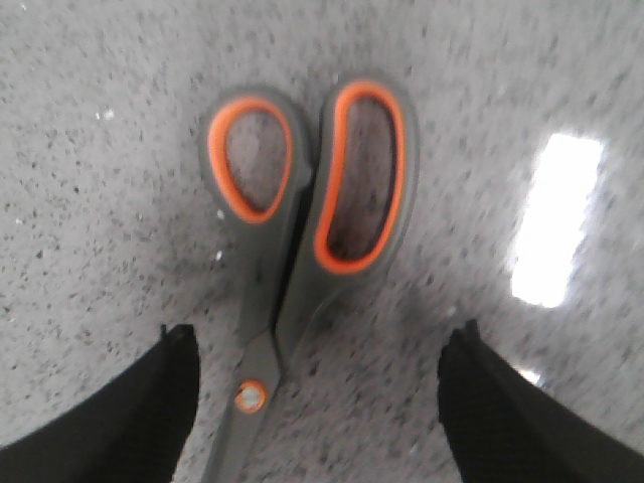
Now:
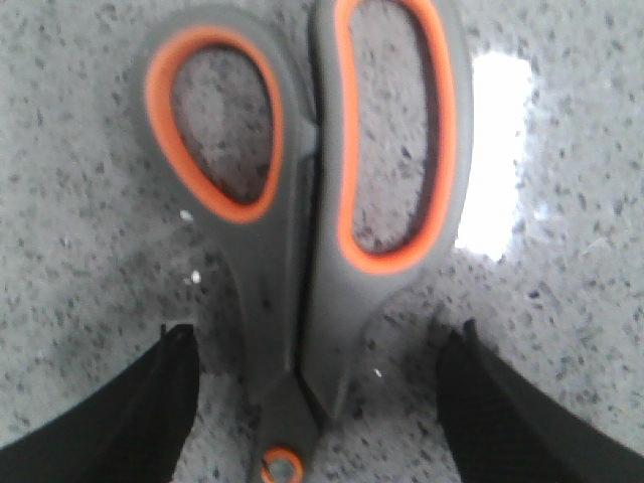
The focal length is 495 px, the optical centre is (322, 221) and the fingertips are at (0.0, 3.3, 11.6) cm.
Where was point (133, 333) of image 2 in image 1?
[170, 285]
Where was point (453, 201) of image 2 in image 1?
[394, 233]
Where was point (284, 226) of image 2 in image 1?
[280, 230]
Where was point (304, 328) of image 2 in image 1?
[282, 300]
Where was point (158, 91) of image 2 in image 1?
[217, 132]
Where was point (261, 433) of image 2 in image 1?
[241, 369]
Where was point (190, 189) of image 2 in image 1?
[224, 196]
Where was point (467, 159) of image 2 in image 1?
[408, 207]
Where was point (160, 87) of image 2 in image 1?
[219, 130]
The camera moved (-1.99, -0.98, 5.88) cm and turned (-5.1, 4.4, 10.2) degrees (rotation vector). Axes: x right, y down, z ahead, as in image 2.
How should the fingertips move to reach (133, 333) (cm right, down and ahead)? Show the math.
In image 1: (170, 285)
Lens distortion: small
With the camera's turn undone = (170, 285) rotated by (5.1, -4.4, -10.2) degrees = (139, 272)
Shift in y = 272 − 333 = -61 px
Pixels from centre = 272 − 221 = 51 px
Depth = (focal length × move down − pixels from centre × move ahead) / shift = (495 × (-0.98) − 51 × 5.88) / (-61) = (-485.1 − 299.88) / (-61) = -784.98 / (-61) = 12.9 cm
Right of the camera = (x − centre x) × depth / focal length = (133 − 322) × 12.9 / 495 = -4.9 cm
Down from the camera = (y − centre y) × depth / focal length = (333 − 221) × 12.9 / 495 = 2.9 cm
From the fingertips = (right, down, depth) − fingertips = (-4.9, 2.9, 12.9) − (0.0, 3.3, 11.6) = (-4.9, -0.4, 1.3) cm
Between the fingers? maybe
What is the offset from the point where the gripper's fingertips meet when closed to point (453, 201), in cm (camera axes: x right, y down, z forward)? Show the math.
In image 1: (394, 233)
Lens distortion: small
With the camera's turn undone = (394, 233) rotated by (5.1, -4.4, -10.2) degrees = (353, 180)
Shift in x = 353 − 453 = -100 px
Pixels from centre = 353 − 322 = 31 px
Depth = (focal length × move right − pixels from centre × move ahead) / shift = (495 × (-1.99) − 31 × 5.88) / (-100) = (-985.05 − 182.28) / (-100) = -1167.33 / (-100) = 11.7 cm
Right of the camera = (x − centre x) × depth / focal length = (453 − 322) × 11.7 / 495 = 3.1 cm
Down from the camera = (y − centre y) × depth / focal length = (201 − 221) × 11.7 / 495 = -0.5 cm
From the fingertips = (right, down, depth) − fingertips = (3.1, -0.5, 11.7) − (0.0, 3.3, 11.6) = (3.1, -3.8, 0.1) cm
Between the fingers? no
